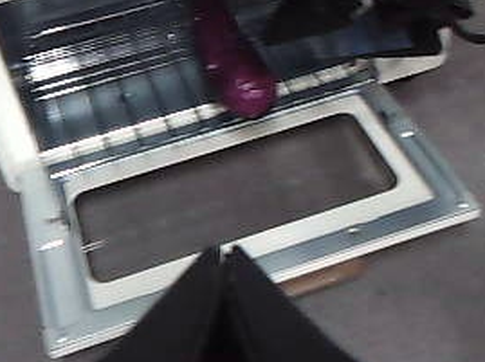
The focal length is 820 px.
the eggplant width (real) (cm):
3.9
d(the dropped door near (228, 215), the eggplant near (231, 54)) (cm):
12.9
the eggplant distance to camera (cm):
56.9
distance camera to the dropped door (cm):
61.9
